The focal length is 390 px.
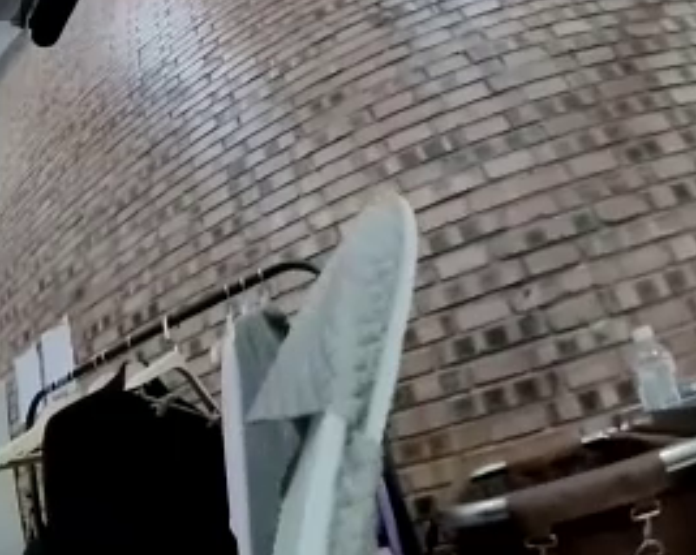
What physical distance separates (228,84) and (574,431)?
1453mm

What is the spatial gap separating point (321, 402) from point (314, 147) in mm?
1096

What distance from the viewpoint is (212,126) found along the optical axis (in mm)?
1318

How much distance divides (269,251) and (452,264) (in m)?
0.47

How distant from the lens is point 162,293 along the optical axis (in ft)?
3.79

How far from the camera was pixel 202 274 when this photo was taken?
1122 millimetres

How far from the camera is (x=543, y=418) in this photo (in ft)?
2.36

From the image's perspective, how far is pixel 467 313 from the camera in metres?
0.84

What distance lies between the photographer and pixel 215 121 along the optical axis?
132.4 cm

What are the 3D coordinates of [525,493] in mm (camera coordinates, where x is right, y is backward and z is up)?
(177, -323, -195)

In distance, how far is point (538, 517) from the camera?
30.5cm

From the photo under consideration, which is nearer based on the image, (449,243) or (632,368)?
(632,368)

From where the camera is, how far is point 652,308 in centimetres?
72.9

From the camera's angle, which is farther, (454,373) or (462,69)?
(462,69)

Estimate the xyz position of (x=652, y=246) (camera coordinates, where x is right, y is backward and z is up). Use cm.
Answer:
(64.4, -77.2, 10.7)

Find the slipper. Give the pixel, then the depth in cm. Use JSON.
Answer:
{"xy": [329, 506], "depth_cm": 8.9}

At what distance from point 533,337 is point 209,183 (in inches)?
39.52

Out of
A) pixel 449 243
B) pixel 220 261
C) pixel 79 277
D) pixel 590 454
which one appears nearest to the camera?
pixel 590 454
